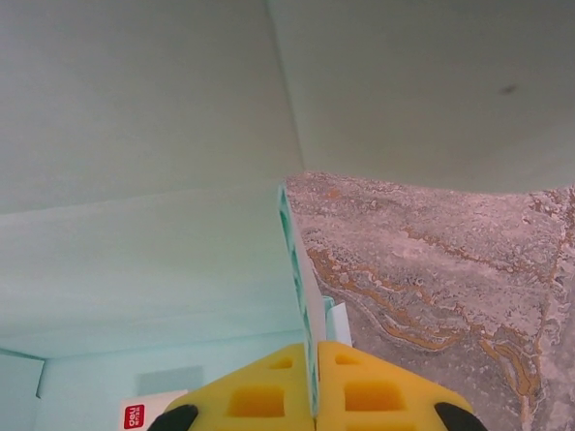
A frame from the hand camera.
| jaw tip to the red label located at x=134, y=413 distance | 4.6 in |
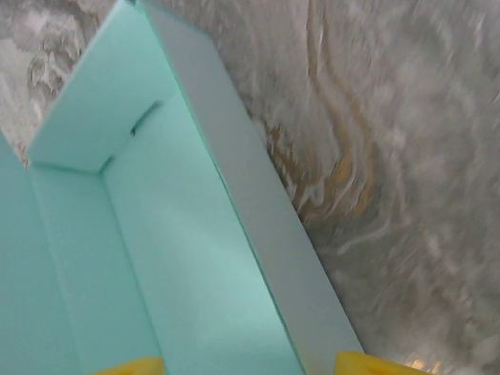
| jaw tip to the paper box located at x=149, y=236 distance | 4.0 in |
